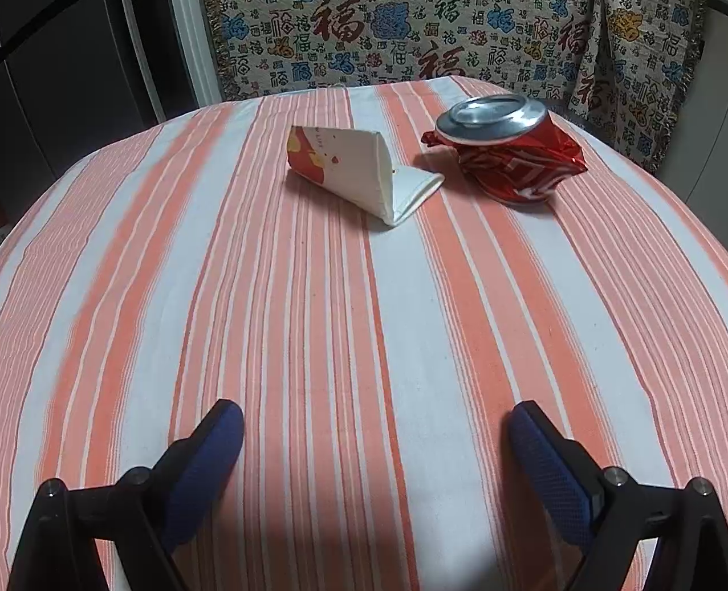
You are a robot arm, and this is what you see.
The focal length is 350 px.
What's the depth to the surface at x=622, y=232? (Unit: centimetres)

16.8

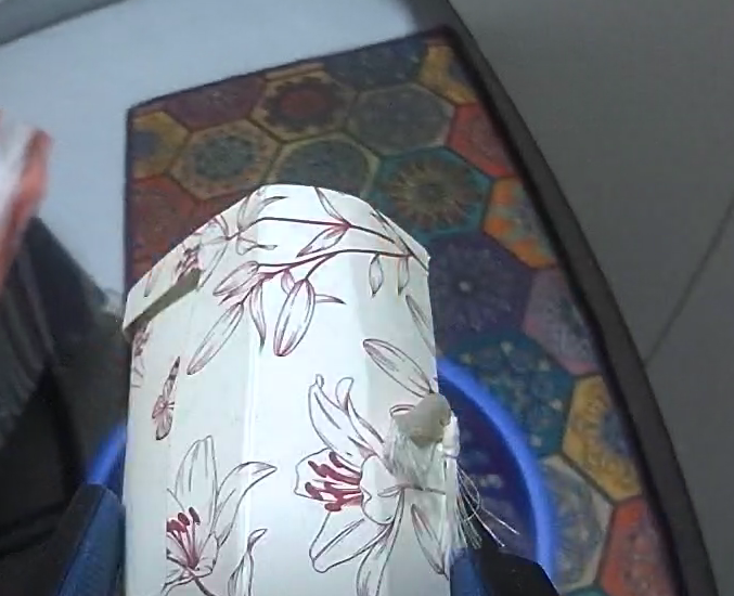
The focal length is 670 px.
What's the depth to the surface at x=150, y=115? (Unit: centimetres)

86.2

